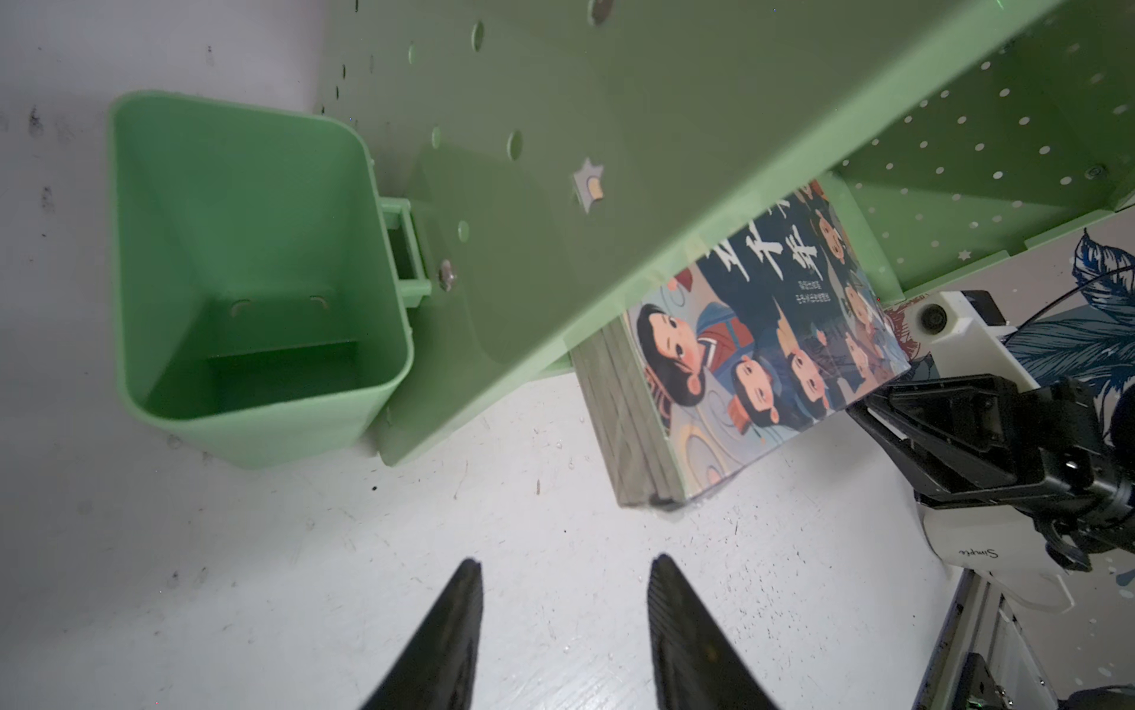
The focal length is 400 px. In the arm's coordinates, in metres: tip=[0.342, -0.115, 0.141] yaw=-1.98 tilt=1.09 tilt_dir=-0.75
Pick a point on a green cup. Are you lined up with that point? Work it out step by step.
Green cup: at (263, 423)
Going straight down, the gripper lands at: (411, 587)
Error right in the image ~ -0.069 m
Error up in the image ~ 0.033 m
Image right, in the arm's axes = (cos(yaw), sin(yaw)) = (cos(-1.98), sin(-1.98)) = (-0.398, -0.917)
Image up, in the arm's axes = (-sin(yaw), cos(yaw)) = (0.917, -0.398)
Move = error right * image right + error up * image up = -0.069 * (-0.398, -0.917) + 0.033 * (0.917, -0.398) = (0.058, 0.050) m
Goal = tip + move = (0.342, -0.115) + (0.058, 0.050) = (0.400, -0.065) m
Distance to move = sqrt(0.058**2 + 0.050**2) = 0.077 m
Lined up (within 0.02 m)? 0.077 >= 0.02, so no
